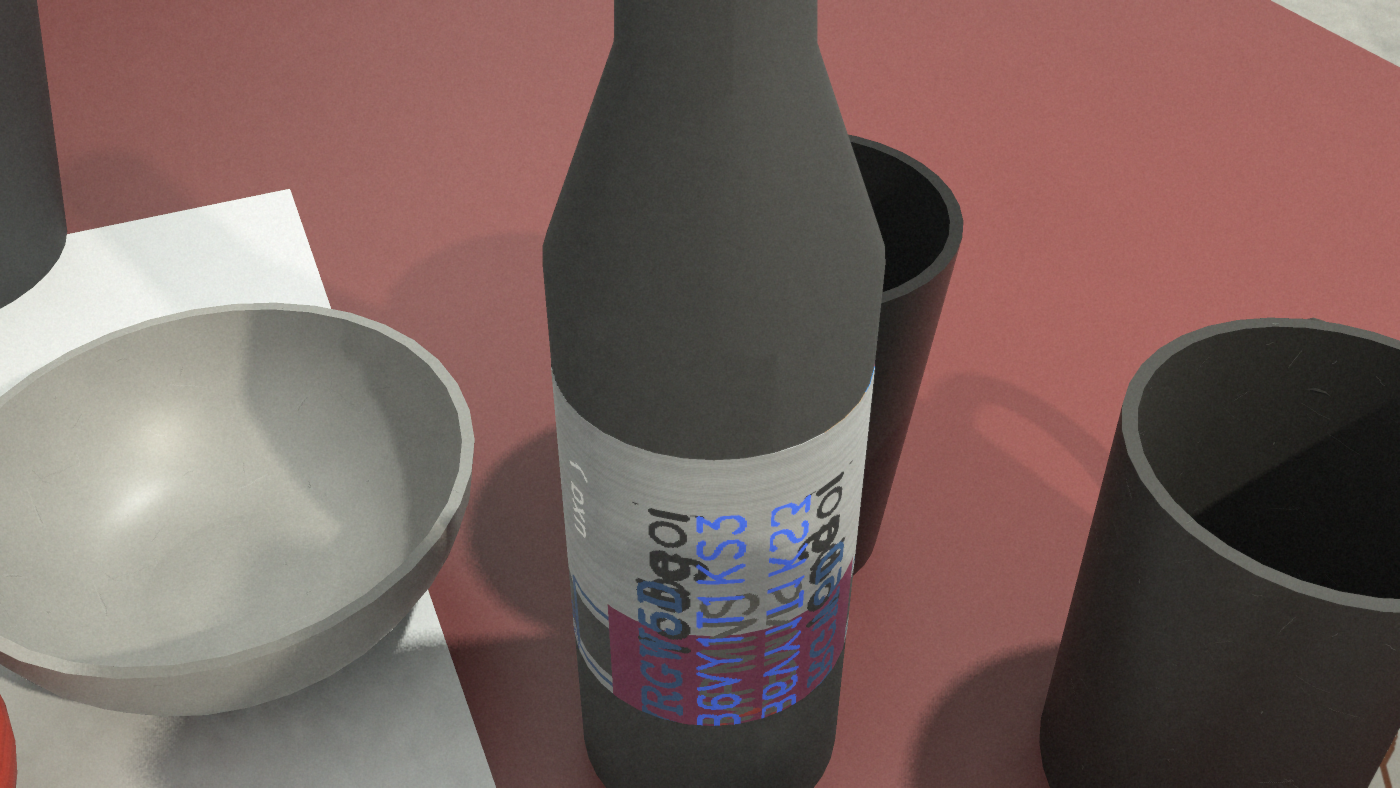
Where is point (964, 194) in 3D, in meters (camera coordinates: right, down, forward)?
(0.094, -0.071, 0.514)

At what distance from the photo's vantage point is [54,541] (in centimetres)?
36.4

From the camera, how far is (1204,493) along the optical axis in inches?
12.89

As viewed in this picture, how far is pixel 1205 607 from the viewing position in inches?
10.11

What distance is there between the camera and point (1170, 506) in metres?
0.26

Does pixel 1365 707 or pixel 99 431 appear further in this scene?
pixel 99 431

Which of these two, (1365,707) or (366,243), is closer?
(1365,707)

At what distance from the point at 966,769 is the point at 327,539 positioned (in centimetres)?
17.3

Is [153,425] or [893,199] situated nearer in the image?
[893,199]

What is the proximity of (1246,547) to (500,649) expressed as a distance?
0.18 meters

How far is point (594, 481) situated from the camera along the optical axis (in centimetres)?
26.1

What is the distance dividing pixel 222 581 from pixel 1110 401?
0.26 metres

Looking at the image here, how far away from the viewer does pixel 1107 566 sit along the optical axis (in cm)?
28.2

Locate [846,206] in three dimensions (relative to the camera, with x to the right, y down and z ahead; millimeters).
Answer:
(24, -30, 233)

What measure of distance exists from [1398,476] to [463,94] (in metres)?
0.38

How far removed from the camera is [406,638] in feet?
1.18

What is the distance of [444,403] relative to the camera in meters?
0.37
